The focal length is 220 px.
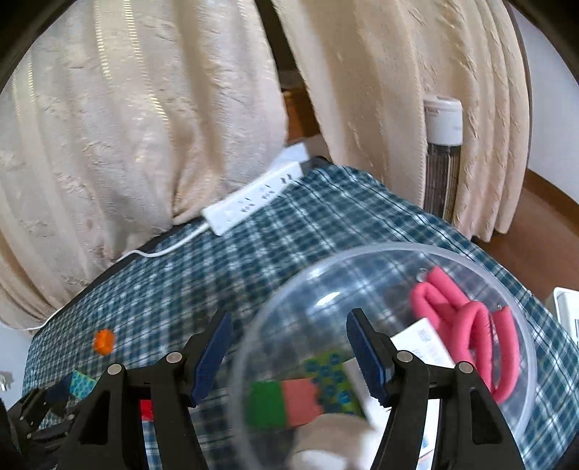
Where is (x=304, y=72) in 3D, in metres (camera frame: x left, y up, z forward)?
(-0.025, 0.329, 0.306)

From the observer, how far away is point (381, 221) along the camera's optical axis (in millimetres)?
256

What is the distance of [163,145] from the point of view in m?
0.29

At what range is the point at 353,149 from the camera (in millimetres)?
435

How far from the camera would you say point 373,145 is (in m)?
0.40

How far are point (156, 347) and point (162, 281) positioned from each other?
122 mm

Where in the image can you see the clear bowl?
(374, 289)

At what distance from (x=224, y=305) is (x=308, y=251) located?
0.11 m

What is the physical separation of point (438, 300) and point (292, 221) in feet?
0.71

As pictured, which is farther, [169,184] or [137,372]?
[169,184]

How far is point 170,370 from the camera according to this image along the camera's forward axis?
64 millimetres

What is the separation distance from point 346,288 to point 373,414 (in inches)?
4.83

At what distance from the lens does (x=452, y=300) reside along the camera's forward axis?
13.9 centimetres

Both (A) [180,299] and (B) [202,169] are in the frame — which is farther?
(B) [202,169]

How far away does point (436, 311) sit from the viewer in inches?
5.65

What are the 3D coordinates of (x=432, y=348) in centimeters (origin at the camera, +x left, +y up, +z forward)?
(-8.9, -5.9, 11.1)

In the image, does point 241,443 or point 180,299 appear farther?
point 180,299

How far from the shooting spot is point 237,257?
0.29 meters
